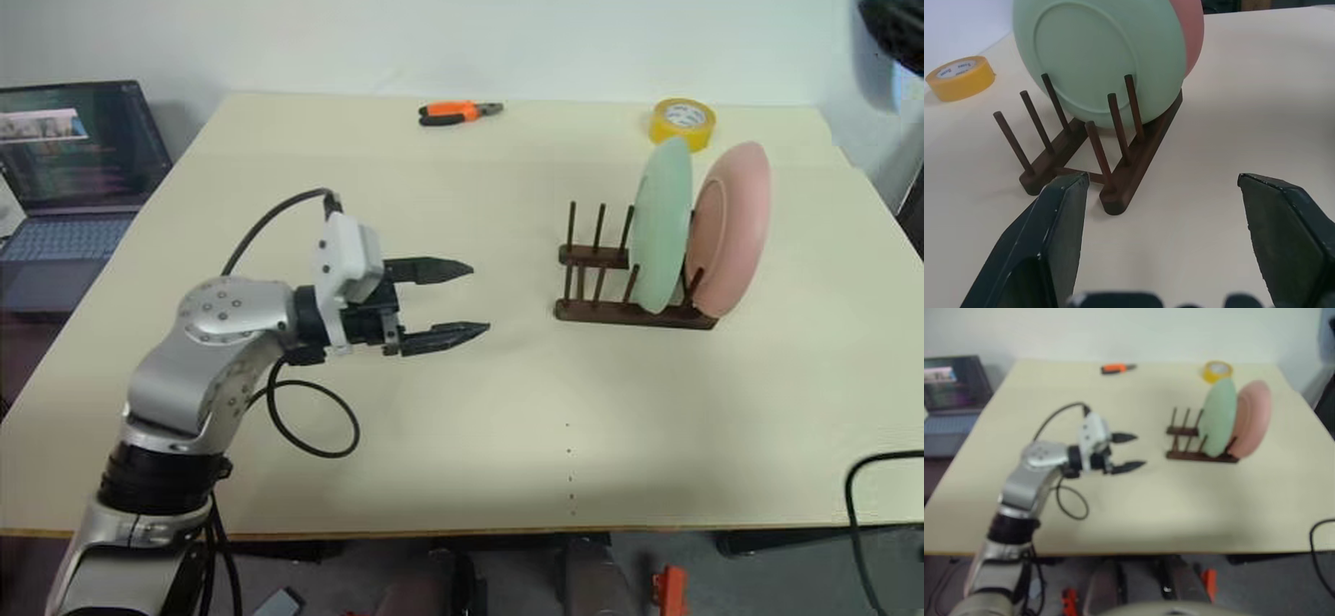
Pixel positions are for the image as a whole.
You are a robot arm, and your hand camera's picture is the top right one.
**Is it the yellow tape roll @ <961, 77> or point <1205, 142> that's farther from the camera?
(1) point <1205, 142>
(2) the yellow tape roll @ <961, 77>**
2

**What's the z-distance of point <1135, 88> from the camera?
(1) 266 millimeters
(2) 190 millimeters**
1

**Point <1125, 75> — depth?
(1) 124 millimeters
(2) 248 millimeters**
2

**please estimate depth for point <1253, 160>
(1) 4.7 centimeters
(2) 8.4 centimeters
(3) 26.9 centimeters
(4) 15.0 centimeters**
3

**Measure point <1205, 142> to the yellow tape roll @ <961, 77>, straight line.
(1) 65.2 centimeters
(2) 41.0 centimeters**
2

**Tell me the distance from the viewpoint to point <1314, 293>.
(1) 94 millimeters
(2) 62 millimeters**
2

